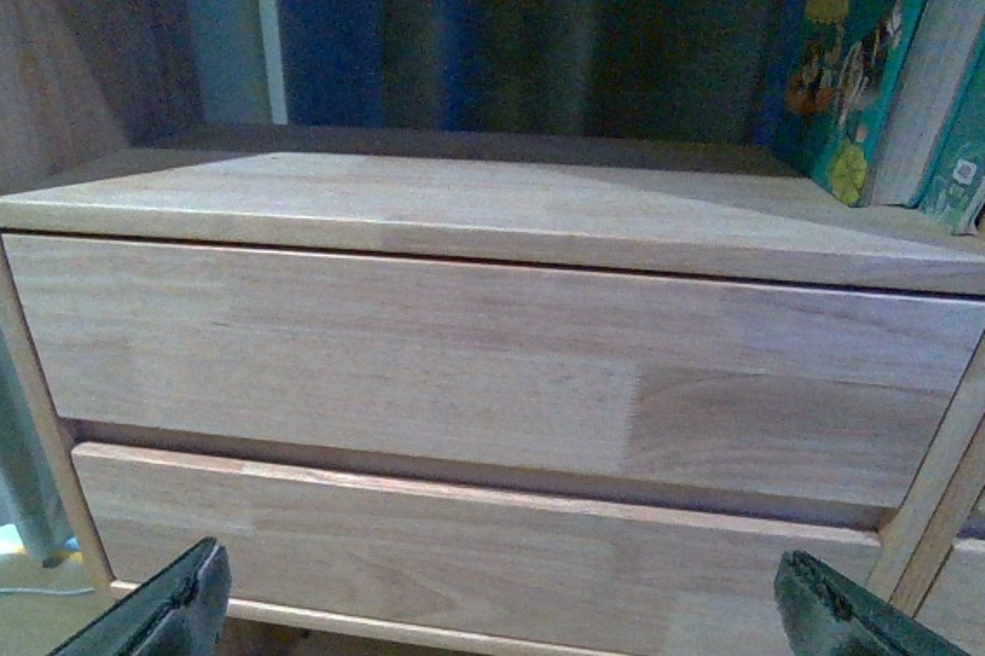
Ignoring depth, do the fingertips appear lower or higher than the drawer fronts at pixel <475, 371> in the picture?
Lower.
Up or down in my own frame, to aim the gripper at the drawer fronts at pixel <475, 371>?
Down.
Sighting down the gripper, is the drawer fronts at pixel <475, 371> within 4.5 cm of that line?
Nope.
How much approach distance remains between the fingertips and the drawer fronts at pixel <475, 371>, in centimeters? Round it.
28 cm.
